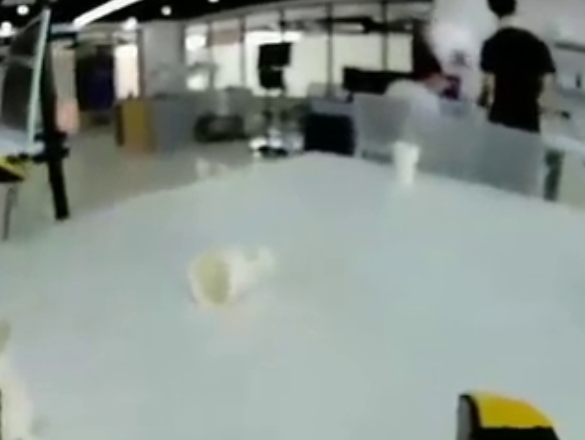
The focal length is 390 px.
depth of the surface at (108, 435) 24.0 centimeters, roughly.
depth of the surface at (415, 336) 38.5 centimeters, roughly.
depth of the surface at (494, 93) 213.9 centimeters, roughly.
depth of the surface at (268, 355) 35.3 centimeters, roughly.
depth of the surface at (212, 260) 42.7 centimeters, roughly.
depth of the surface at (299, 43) 566.8 centimeters, roughly.
